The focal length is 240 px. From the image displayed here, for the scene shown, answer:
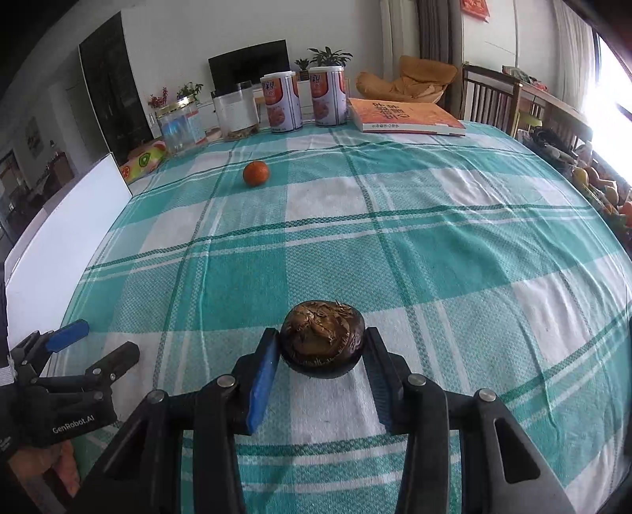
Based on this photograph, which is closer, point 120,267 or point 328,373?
point 328,373

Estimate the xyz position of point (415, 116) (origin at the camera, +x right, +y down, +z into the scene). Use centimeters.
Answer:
(17.6, -28.5, 35.5)

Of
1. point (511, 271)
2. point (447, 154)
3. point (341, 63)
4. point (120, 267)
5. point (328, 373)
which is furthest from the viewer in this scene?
point (341, 63)

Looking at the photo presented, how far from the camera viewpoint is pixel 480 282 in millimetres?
154

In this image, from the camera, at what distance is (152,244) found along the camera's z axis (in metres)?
0.227

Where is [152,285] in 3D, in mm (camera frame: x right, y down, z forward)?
(-154, 12, 186)

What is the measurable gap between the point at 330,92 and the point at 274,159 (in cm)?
18.2

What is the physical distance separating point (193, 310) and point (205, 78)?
2.995 m

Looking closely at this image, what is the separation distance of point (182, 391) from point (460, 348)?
178 mm

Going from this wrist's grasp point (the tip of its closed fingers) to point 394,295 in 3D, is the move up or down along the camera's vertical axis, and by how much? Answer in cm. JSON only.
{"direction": "up", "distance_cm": 2.1}

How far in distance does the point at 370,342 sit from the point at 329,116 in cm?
42.5

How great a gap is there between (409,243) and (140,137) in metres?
3.419

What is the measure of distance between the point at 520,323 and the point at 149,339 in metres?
0.278

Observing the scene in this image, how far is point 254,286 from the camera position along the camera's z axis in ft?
0.573

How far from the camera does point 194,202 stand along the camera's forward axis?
269 mm

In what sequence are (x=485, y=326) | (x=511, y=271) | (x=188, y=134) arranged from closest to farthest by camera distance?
(x=485, y=326), (x=511, y=271), (x=188, y=134)

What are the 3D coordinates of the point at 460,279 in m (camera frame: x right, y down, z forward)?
(0.105, 0.005, 0.160)

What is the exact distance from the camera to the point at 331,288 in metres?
0.167

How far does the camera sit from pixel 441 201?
0.218 meters

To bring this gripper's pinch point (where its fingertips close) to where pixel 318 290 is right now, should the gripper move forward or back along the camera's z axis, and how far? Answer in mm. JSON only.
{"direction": "forward", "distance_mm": 38}

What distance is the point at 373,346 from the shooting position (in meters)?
0.095

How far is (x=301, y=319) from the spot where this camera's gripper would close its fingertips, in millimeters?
30

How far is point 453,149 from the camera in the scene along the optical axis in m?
0.306

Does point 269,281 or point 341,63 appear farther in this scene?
point 341,63

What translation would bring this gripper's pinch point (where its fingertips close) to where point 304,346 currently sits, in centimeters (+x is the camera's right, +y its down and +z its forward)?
(-0.8, -0.5, -2.9)

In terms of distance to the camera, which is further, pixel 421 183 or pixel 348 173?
pixel 348 173

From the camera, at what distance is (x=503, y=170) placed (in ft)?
0.865
